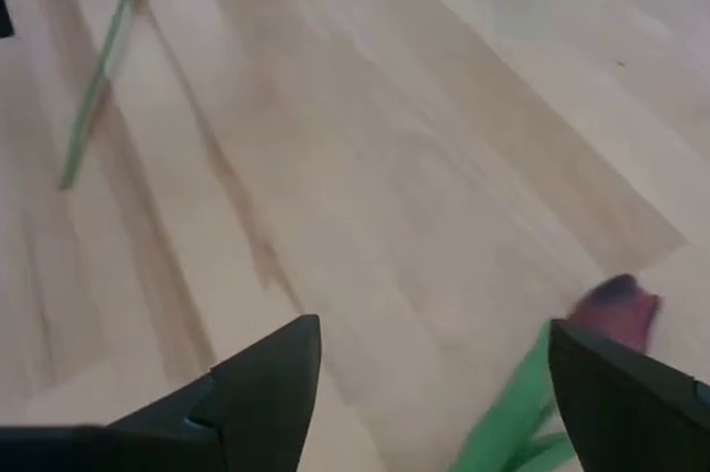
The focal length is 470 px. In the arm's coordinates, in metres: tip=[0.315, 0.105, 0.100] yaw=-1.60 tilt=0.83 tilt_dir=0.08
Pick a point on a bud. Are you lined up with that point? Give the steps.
Bud: pixel (615, 307)
Spot straight below the gripper: (448, 404)
Error right in the picture ≈ 0.071 m
Error up in the picture ≈ 0.033 m
Picture right, in the arm's axes = (cos(yaw), sin(yaw)) = (cos(-1.60), sin(-1.60)) = (-0.029, -1.000)
Picture up, in the arm's axes = (-sin(yaw), cos(yaw)) = (1.000, -0.029)
Move = error right × picture right + error up × picture up = 0.071 × (-0.029, -1.000) + 0.033 × (1.000, -0.029) = (0.031, -0.072) m
New position = tip + move = (0.315, 0.105) + (0.031, -0.072) = (0.346, 0.033) m
Distance to move = √(0.031² + (-0.072)²) = 0.078 m
Lined up (within 0.02 m)? 0.078 ≥ 0.02, so no
